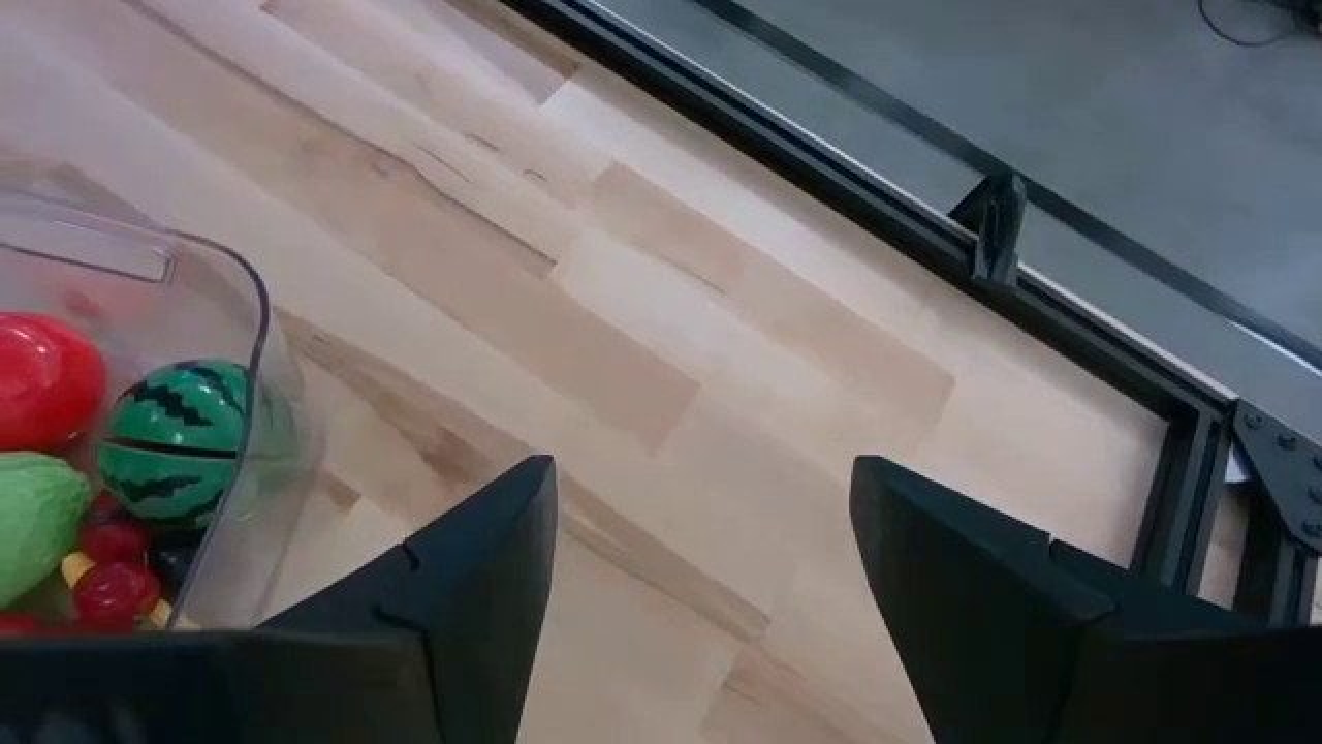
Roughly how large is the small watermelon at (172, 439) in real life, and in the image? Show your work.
Actual size ≈ 5.7 cm
Edges: (152, 522), (192, 362)
Apparent size = √((192 - 152)² + (522 - 362)²) = 165 px
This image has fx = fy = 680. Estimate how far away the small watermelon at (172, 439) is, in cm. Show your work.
Distance from the camera = focal length × actual size / apparent size = 680 × 5.7 / 165 = 23.5 cm
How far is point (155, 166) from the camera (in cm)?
32.9
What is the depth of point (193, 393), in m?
0.233
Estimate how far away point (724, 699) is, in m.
0.280
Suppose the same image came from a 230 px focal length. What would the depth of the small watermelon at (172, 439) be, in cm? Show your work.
Distance from the camera = focal length × actual size / apparent size = 230 × 5.7 / 165 = 7.9 cm
